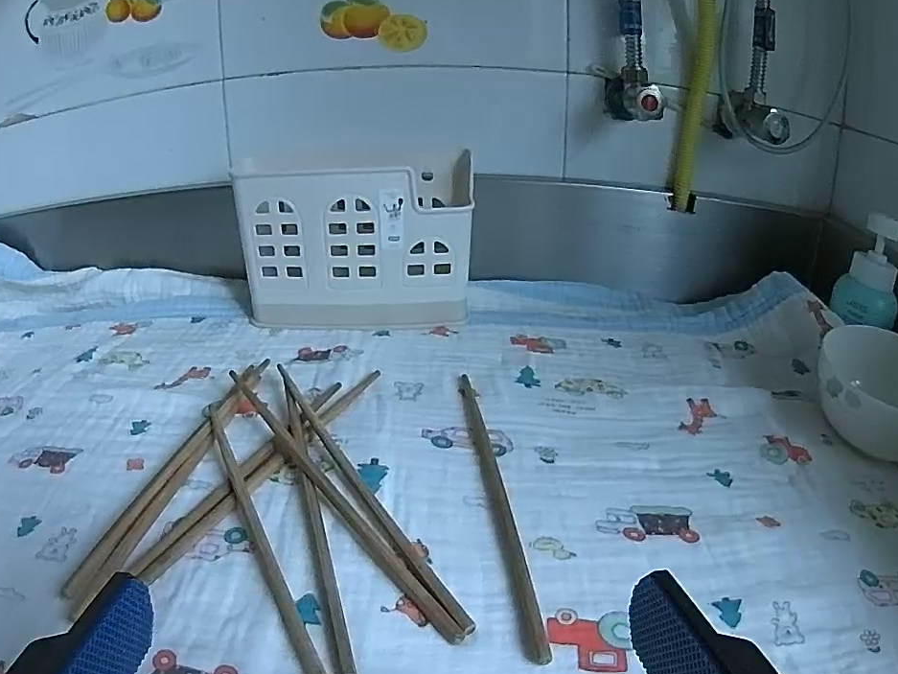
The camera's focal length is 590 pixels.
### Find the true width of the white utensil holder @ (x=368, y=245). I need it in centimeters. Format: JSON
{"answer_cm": 18.8}

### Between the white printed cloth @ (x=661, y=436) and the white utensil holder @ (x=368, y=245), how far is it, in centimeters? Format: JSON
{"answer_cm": 26.6}

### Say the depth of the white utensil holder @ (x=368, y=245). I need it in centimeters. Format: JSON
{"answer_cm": 46.0}

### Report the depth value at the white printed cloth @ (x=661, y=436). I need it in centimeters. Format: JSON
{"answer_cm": 35.8}

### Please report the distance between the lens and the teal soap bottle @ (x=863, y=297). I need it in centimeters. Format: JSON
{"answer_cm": 37.5}

